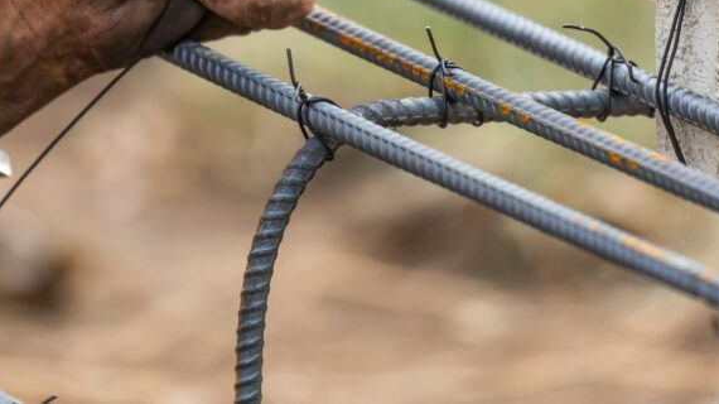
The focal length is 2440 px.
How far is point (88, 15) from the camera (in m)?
0.825
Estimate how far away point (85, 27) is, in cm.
82.7
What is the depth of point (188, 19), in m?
0.834
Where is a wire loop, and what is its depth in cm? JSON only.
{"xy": [305, 106], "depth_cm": 75.4}
